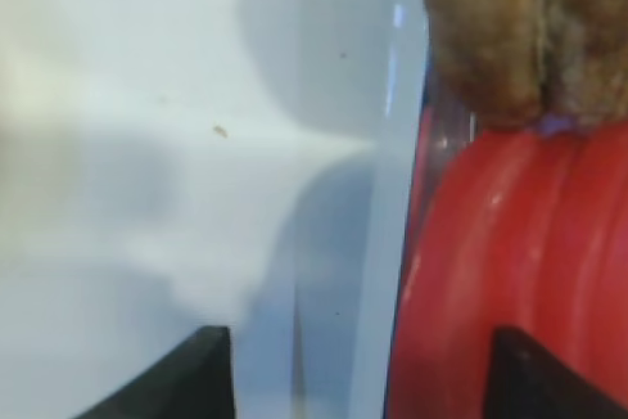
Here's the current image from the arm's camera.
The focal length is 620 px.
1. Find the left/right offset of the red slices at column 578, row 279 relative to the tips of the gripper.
Right 4.3 cm
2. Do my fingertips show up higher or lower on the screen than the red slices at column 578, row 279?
Lower
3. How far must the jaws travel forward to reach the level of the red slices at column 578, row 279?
0.7 cm
